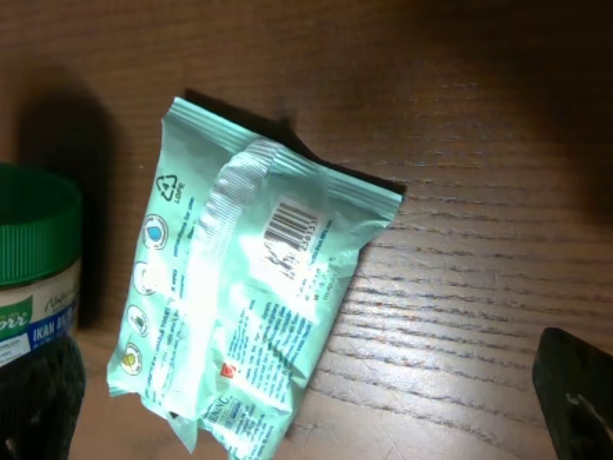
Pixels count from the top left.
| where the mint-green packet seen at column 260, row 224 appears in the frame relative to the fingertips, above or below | above |
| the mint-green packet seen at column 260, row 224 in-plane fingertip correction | 1.3 cm to the left and 0.8 cm up |
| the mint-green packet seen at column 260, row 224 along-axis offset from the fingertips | 5.6 cm |
